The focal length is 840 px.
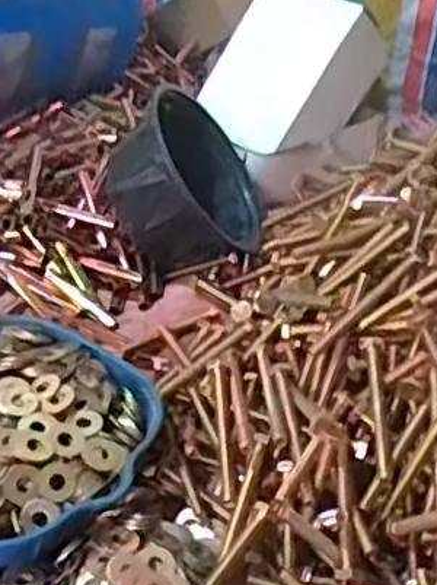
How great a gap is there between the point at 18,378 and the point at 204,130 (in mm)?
348

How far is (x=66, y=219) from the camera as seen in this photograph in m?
0.822

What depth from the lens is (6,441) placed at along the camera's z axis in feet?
1.716

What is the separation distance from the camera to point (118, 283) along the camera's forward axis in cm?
77.9

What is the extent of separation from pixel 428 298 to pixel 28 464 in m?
0.280

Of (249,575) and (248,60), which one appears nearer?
(249,575)

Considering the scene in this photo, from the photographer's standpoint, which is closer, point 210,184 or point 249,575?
point 249,575

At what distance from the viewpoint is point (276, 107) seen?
0.888 metres

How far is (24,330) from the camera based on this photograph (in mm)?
633

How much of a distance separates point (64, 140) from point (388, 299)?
0.419 m

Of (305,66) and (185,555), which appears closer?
(185,555)

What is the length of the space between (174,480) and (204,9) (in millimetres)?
724

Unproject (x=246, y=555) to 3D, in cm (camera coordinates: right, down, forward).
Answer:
(1.8, 16.3, 51.1)

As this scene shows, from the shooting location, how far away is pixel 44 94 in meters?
0.919

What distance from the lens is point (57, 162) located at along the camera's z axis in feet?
2.840

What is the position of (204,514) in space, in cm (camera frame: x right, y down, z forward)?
(-1.0, 15.3, 56.8)

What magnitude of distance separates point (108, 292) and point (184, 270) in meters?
0.073

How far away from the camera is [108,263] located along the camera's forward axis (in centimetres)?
79.2

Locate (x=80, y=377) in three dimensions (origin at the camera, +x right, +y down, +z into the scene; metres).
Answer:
(-0.097, 0.060, 0.589)

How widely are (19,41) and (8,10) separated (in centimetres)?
3.1

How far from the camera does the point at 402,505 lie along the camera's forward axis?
53.7 cm
